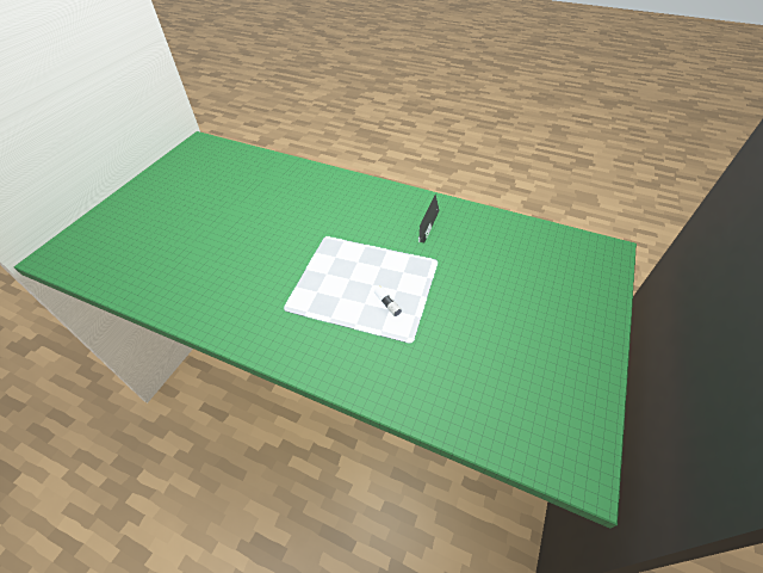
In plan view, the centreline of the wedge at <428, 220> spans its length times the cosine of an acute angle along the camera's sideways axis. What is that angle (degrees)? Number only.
69

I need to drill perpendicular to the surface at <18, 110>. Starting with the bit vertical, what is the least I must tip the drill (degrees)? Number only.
90

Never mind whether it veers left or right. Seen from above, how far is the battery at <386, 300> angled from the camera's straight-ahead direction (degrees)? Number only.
33

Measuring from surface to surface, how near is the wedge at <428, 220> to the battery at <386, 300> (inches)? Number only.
6.5

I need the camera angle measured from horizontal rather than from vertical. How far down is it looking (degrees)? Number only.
50

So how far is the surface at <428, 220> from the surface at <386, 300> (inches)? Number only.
9.8

